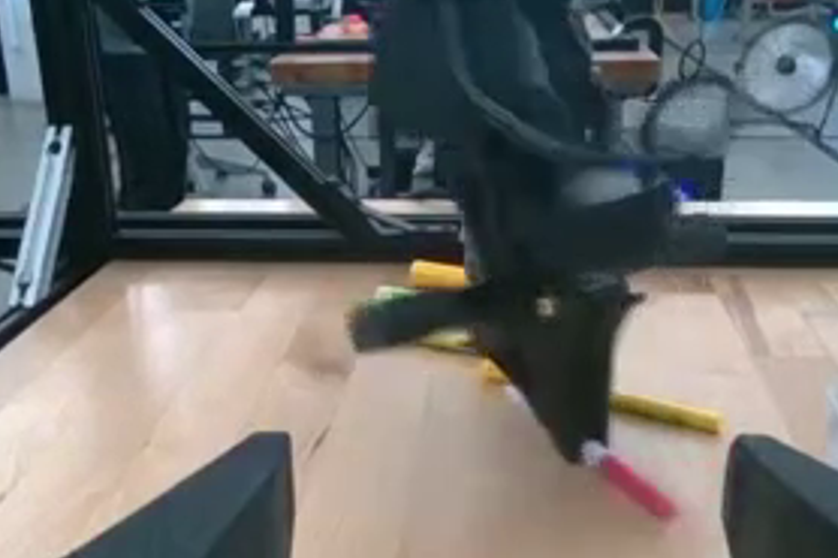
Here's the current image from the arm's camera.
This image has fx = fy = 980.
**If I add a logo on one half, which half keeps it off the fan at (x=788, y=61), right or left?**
left

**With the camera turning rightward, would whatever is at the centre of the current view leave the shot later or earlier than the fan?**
earlier

